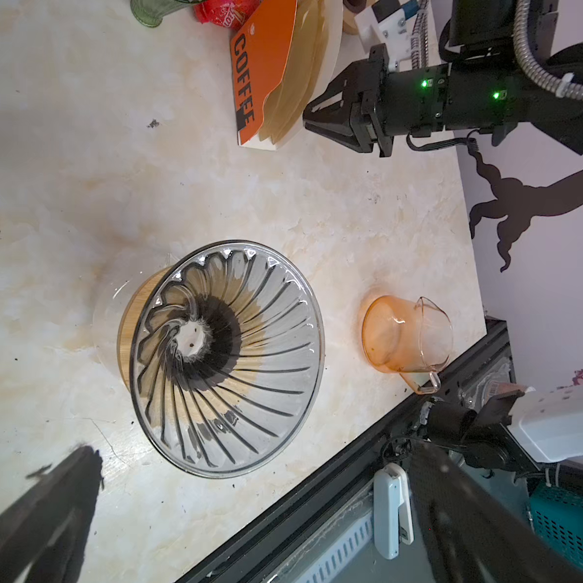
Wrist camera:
distance from fingertips to the orange pack lettered COFFEE at (262, 39) (m) ... 0.363
